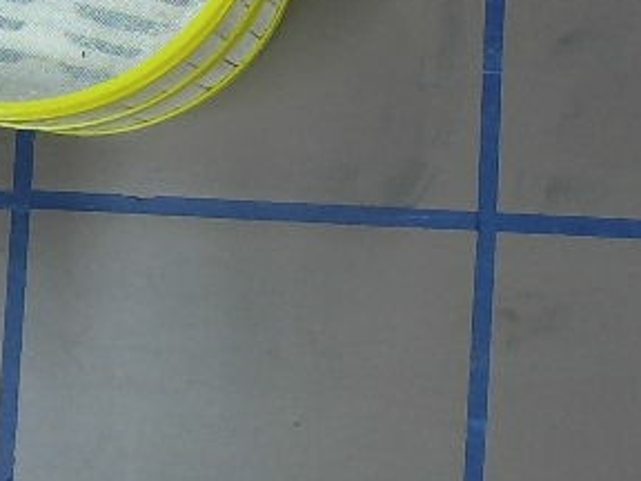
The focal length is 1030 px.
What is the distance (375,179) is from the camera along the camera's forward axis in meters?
0.53

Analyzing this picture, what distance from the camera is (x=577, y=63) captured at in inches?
20.31

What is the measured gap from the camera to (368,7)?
52.3 cm

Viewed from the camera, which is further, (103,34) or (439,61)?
(439,61)

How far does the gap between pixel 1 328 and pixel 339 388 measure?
18.0 cm

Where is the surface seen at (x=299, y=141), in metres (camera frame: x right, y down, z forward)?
(-0.011, -0.051, 0.531)

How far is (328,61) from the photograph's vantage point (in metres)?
0.53

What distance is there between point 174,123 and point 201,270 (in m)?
0.08

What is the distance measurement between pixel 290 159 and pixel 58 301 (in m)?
0.14

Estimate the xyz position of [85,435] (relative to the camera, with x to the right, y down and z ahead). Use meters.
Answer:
(-0.122, 0.101, 0.553)

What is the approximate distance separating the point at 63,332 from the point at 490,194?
234 mm

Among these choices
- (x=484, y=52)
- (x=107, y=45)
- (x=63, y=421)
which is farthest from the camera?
(x=63, y=421)

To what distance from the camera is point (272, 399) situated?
543mm

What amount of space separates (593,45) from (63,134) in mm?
279

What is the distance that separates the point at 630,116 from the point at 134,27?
0.25m

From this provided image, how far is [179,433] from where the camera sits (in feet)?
1.80

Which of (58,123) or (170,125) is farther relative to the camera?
(170,125)

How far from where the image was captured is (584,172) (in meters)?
0.52

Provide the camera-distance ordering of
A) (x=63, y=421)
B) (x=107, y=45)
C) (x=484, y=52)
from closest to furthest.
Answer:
1. (x=107, y=45)
2. (x=484, y=52)
3. (x=63, y=421)

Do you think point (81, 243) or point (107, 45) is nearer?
point (107, 45)

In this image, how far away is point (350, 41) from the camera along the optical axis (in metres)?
0.53

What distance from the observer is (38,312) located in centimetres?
55.0

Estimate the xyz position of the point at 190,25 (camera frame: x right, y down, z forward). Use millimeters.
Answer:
(-52, -86, 409)
